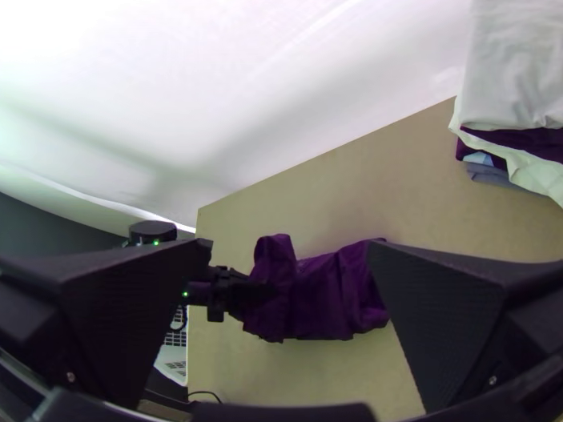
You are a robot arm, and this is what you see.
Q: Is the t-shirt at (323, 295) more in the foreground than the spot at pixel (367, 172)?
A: yep
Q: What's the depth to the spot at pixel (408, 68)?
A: 417 mm
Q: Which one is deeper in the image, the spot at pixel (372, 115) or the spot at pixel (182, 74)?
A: the spot at pixel (372, 115)
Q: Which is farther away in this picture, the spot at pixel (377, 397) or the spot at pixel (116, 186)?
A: the spot at pixel (116, 186)
